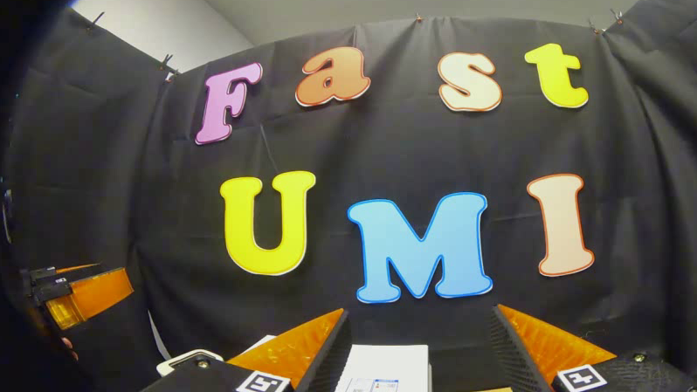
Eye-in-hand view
Question: Estimate how far from the lens the surface at (609, 324) is.
Answer: The surface at (609, 324) sits about 0.429 m away.

Question: Does the surface at (494, 145) lie beyond 1 m of the camera? Return a boolean.
Answer: false

Question: What's the depth of the surface at (527, 173) in this frame?
Answer: 0.609 m from the camera.

